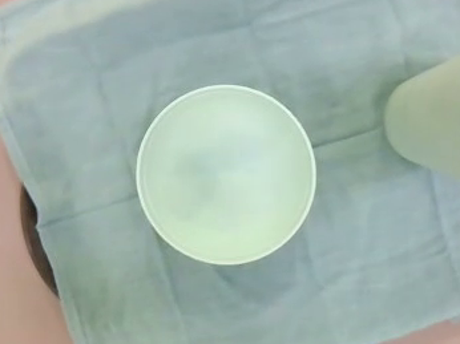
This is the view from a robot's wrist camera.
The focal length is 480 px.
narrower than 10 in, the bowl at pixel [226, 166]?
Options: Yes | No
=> Yes
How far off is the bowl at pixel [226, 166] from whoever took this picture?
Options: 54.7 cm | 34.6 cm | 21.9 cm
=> 34.6 cm
